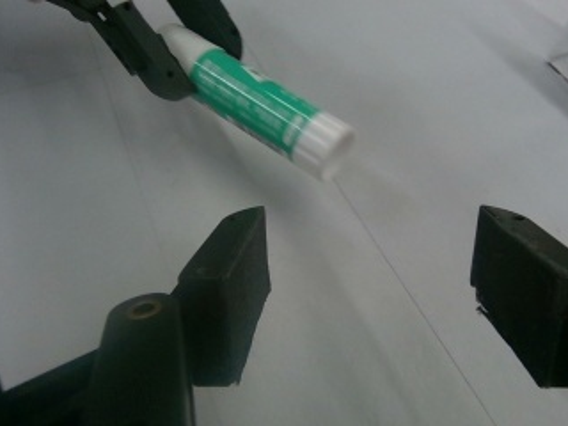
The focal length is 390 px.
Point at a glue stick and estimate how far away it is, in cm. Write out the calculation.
Pixel: (307, 135)
Opposite edges: (234, 123), (262, 76)
Apparent size = √((262 - 234)² + (123 - 76)²) = 55 px
True size ≈ 2.2 cm
Distance from the camera = focal length × true size / apparent size = 390 × 2.2 / 55 = 15.6 cm
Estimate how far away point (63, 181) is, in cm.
19.6
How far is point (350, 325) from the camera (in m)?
0.166
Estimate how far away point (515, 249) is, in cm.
8.1
